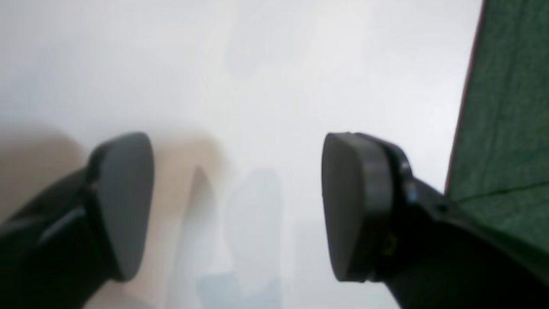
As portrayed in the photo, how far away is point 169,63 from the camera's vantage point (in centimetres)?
15.3

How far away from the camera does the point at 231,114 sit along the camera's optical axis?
156mm

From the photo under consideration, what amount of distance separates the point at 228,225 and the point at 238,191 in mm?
17

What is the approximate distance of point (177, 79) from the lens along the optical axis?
0.15 meters

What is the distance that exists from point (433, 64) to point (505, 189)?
6.7 cm

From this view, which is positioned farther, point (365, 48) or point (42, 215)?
point (365, 48)

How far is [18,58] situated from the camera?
148 millimetres

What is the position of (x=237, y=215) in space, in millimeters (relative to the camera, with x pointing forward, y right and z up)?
(159, -17, -28)

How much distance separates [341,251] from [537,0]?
15.4 centimetres

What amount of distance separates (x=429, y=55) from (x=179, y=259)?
0.15 meters

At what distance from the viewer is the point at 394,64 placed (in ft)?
0.53

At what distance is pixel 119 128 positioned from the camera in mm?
153

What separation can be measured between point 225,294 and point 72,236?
10.8 centimetres

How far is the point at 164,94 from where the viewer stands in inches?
6.05

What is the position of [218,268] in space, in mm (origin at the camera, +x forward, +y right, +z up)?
(161, -27, -54)

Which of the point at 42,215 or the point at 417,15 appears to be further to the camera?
the point at 417,15

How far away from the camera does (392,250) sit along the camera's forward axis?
0.08 metres

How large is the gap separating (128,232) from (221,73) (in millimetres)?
88

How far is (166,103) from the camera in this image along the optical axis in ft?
0.51

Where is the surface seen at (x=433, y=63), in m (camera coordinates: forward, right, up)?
(0.163, 0.070, 0.040)

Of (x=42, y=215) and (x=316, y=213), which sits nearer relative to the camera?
(x=42, y=215)
